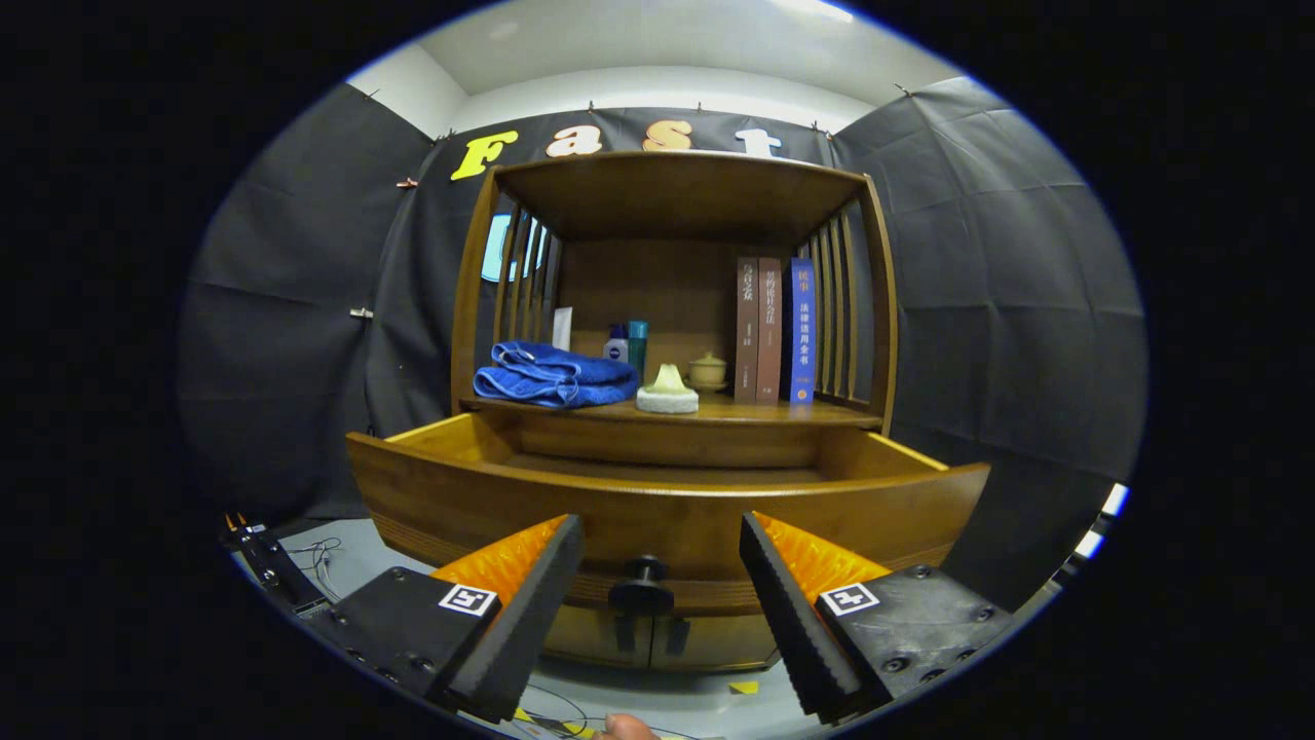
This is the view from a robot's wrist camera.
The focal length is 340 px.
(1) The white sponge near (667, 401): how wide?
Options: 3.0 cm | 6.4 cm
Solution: 6.4 cm
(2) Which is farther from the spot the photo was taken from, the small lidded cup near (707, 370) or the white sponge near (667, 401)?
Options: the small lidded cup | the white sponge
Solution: the small lidded cup
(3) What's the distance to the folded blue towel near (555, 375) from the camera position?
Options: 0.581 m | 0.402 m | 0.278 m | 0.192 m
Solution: 0.402 m
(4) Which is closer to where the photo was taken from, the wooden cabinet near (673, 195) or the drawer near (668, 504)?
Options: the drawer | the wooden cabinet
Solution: the drawer
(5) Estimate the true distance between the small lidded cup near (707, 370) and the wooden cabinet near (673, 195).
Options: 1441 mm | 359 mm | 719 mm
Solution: 359 mm
